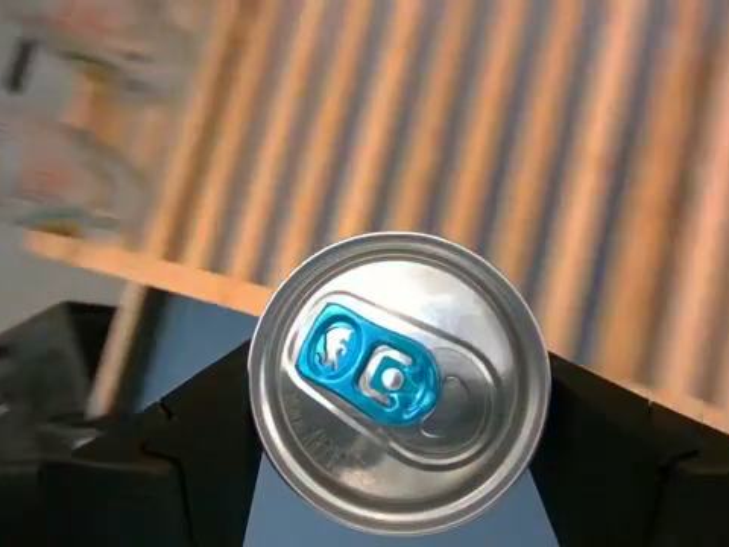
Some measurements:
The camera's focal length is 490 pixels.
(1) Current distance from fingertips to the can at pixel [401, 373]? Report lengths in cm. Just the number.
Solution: 2.3
